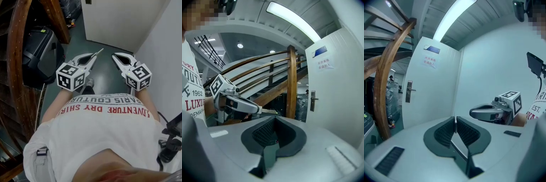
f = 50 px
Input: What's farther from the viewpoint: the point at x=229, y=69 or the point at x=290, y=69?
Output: It's the point at x=290, y=69.
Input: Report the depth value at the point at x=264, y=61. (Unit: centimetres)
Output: That's 244.8 centimeters.
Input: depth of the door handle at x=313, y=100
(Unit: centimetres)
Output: The door handle at x=313, y=100 sits about 73.2 centimeters away.
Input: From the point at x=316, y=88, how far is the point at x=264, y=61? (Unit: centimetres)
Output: Estimated: 253.6 centimeters.
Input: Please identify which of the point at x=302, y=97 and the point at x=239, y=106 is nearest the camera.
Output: Going with the point at x=239, y=106.
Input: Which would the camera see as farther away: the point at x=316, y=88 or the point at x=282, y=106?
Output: The point at x=282, y=106 is the farther one.
